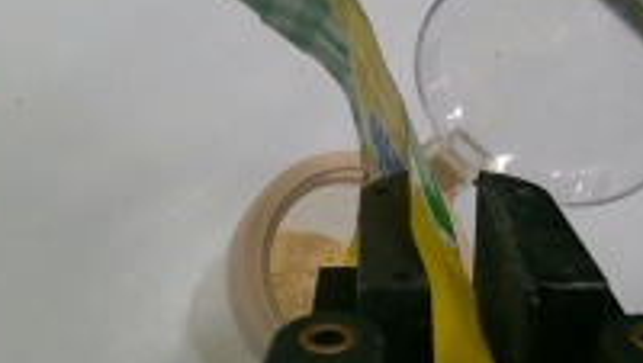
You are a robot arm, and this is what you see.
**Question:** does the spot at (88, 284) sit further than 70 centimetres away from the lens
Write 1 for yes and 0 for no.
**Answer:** 0

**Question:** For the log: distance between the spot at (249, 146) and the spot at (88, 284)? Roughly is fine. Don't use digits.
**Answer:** Nine centimetres.

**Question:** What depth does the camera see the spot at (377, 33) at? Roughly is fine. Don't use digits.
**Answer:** Thirty-six centimetres.

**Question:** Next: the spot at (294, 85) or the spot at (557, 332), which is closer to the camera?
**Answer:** The spot at (557, 332).

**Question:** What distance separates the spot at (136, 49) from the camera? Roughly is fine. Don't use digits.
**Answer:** Thirty-two centimetres.

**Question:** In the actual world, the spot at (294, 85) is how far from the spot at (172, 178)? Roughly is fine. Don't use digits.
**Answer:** Eight centimetres.

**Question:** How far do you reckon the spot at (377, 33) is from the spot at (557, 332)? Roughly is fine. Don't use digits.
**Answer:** Thirty centimetres.

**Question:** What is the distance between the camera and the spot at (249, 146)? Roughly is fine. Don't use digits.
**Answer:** Thirty-two centimetres.

